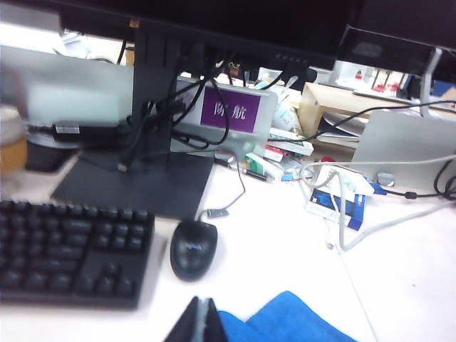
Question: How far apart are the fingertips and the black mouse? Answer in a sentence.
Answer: Right now, the black mouse is 336 mm from the gripper tips.

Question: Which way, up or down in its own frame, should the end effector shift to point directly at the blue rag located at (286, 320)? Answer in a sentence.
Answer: To aim directly at the blue rag located at (286, 320), the end effector must shift, in its own frame, down.

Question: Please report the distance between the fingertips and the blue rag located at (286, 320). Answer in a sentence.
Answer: The distance from the fingertips to the blue rag located at (286, 320) is 319 mm.

